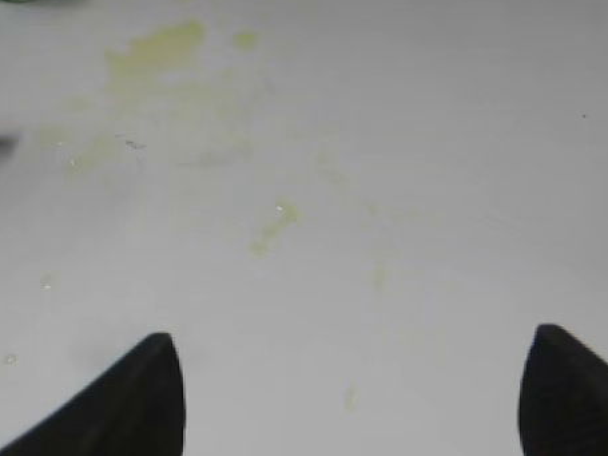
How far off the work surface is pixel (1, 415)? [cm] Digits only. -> 0.0
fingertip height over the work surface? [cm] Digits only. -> 19.9
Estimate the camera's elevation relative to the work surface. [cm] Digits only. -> 31.0
